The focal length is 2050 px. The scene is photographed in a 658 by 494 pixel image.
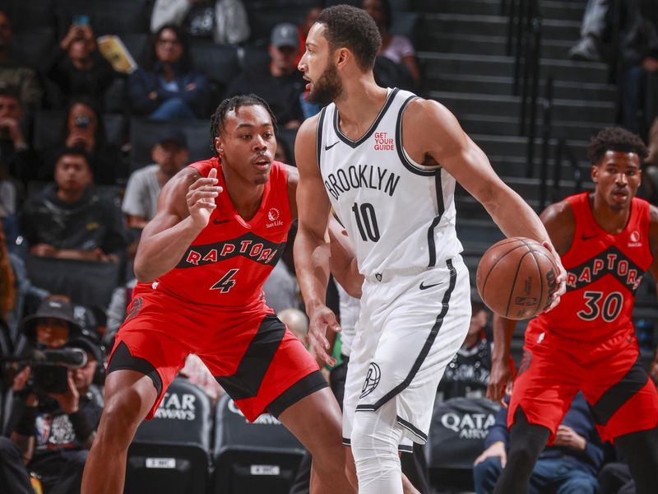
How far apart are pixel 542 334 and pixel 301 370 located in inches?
80.0

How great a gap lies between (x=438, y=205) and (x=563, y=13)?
46.6 ft

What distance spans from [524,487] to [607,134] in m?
2.26

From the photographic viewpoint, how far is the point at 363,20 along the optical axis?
8.05 metres

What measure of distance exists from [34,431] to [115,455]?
3.73 metres

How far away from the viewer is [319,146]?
8.25m

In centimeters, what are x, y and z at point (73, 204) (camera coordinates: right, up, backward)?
(-199, 33, -1594)

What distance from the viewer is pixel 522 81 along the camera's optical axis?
20.4m

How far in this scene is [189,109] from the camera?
18281 mm

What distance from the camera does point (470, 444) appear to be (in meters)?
13.1

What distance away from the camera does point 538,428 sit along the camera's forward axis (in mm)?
10070

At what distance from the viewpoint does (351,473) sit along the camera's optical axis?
8117mm

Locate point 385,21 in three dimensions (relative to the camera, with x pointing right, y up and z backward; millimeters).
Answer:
(533, 2127, -19391)

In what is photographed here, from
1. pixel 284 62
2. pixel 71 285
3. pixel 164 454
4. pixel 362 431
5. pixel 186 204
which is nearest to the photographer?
pixel 362 431

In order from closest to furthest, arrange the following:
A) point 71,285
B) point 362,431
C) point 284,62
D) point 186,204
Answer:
point 362,431
point 186,204
point 71,285
point 284,62

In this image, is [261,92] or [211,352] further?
[261,92]

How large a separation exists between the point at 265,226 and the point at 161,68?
964cm

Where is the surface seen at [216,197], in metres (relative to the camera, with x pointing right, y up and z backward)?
(-0.49, 0.22, -9.02)

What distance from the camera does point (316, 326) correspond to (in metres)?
7.70

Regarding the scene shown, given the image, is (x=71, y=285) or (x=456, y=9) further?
(x=456, y=9)

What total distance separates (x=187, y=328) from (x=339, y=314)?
2.88 meters

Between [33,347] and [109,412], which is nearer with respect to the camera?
[109,412]

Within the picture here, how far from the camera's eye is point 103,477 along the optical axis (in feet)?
27.1
